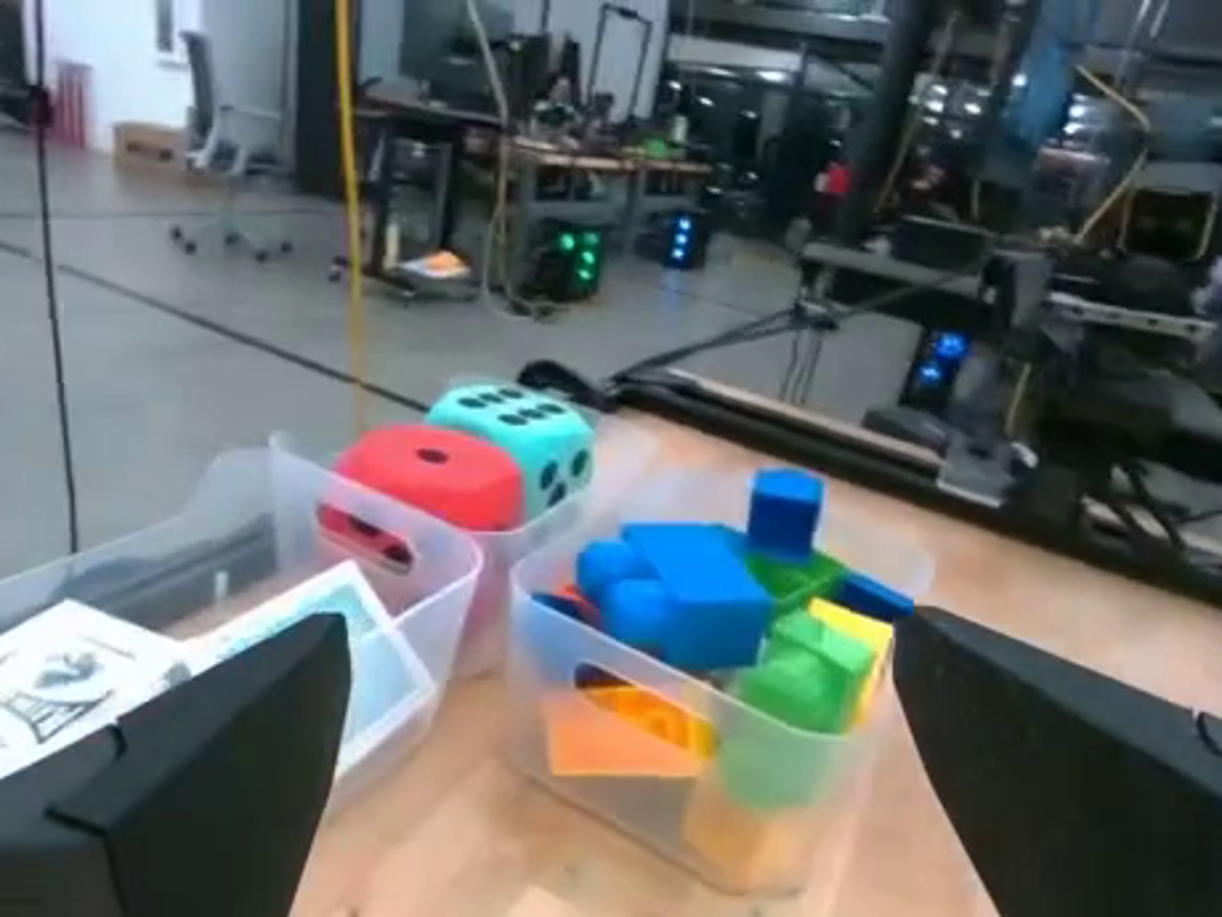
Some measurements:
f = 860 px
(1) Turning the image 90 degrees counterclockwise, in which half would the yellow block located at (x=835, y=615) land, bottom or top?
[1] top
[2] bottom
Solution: [1]
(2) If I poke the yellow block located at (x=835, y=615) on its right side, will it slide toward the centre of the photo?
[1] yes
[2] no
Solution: [1]
